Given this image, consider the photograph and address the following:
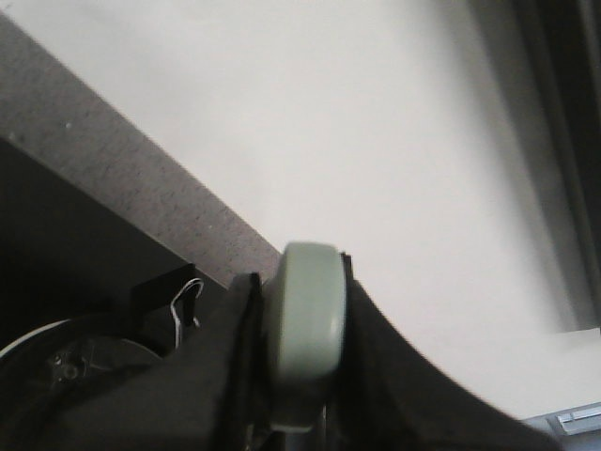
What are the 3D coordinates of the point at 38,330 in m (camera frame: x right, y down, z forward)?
(-0.138, 0.066, 0.244)

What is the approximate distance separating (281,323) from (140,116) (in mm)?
342

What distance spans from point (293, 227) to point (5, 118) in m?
0.293

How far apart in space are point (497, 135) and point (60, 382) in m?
0.389

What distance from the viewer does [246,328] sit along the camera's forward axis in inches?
3.78

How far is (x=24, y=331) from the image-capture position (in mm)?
246

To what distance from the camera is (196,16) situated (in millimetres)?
326

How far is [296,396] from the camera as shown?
0.316 feet

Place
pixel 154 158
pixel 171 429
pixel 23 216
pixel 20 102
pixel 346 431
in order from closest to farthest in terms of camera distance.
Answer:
1. pixel 171 429
2. pixel 346 431
3. pixel 23 216
4. pixel 20 102
5. pixel 154 158

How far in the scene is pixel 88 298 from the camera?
11.40 inches

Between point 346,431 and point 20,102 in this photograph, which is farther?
point 20,102

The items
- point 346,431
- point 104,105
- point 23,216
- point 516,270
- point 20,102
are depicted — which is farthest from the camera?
point 516,270

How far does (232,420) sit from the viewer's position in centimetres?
7.2

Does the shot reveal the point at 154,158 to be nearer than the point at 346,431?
No

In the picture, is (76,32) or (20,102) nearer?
(20,102)

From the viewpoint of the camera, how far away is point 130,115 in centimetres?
39.1

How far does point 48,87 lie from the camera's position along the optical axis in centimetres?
33.4

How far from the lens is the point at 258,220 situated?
1.646 ft

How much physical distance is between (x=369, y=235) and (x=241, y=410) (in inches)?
17.78

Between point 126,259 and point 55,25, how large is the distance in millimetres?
173

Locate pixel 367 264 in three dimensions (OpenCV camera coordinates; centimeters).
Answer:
(8.2, 7.4, 57.1)

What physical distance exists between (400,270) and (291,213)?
0.583ft

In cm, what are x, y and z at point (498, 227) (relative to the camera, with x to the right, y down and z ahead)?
(22.4, 2.6, 52.6)
